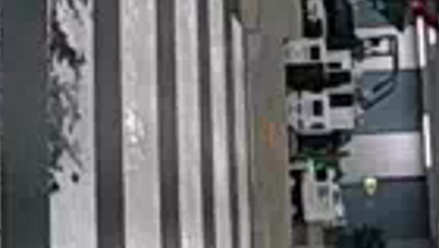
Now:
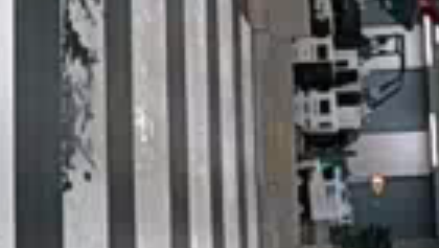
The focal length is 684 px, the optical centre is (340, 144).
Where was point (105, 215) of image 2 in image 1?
[93, 216]
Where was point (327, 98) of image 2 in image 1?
[320, 99]
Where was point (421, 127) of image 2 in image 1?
[415, 127]
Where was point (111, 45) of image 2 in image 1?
[99, 46]
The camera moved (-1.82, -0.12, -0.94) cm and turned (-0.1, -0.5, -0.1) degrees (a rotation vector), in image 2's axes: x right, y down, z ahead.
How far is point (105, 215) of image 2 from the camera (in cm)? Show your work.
Match in image 1: (93, 216)
Lens distortion: small
Corrected for the turn = (93, 216) rotated by (0.1, 0.5, 0.1) degrees = (100, 214)
Disparity in x = 100 - 105 = -5 px, too small to triangulate
Estimated depth: about 271.2 cm
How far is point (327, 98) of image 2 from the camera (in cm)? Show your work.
Match in image 1: (320, 99)
Lens distortion: small
Corrected for the turn = (320, 99) rotated by (0.1, 0.5, 0.1) degrees = (326, 98)
Disparity in x = 326 - 327 = -1 px, too small to triangulate
Estimated depth: about 929.1 cm
